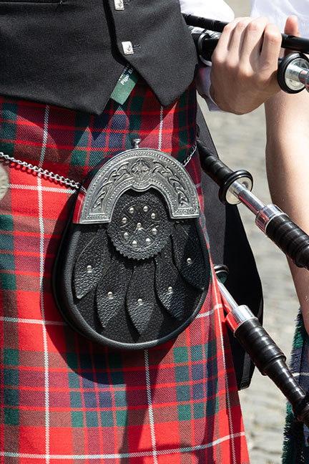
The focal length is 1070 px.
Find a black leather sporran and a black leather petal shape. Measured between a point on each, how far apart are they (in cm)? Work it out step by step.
Black leather sporran: pixel (133, 253), depth: about 104.6 cm
Black leather petal shape: pixel (172, 285), depth: about 107.3 cm
Difference across the image: about 5.1 cm
Depth difference = 107.3 - 104.6 = 2.7 cm
Total distance = sqrt(difference across the image^2 + depth difference^2) = sqrt(5.1^2 + 2.7^2) = 5.8 cm
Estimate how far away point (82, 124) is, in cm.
103.8
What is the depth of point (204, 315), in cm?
111.2
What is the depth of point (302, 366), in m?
1.197
